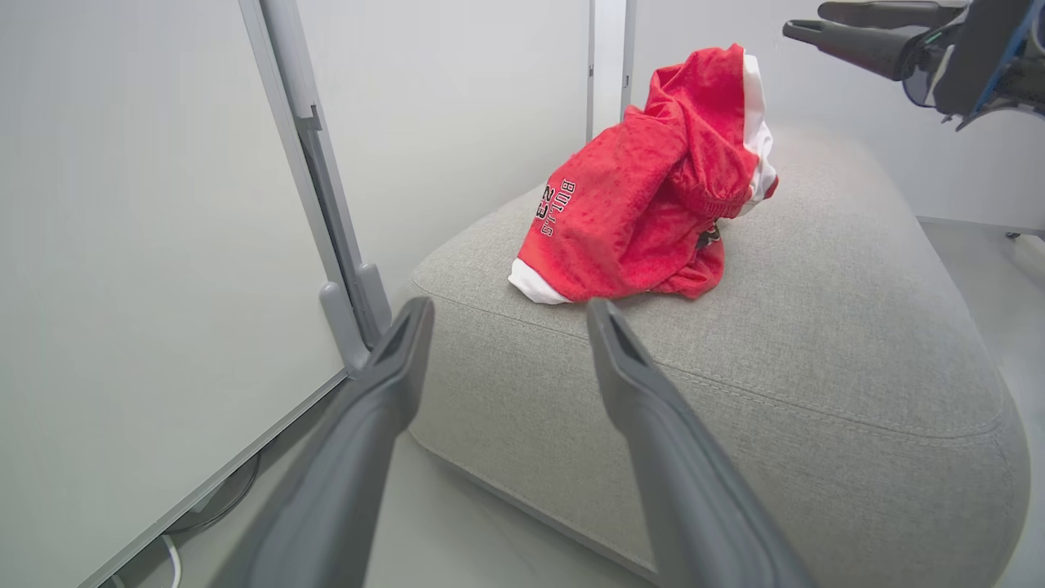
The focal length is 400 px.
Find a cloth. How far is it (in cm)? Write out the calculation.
Pixel: (673, 170)
Endpoints: (561, 302), (764, 100)
Span in pixels = √((764 - 561)² + (302 - 100)²) = 286 px
True span ≈ 23.7 cm
Depth = focal length · true span / span in pixels = 400 · 23.7 / 286 = 33.1 cm
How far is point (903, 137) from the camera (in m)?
0.965
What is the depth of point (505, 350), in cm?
36.5
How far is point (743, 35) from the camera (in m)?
1.061
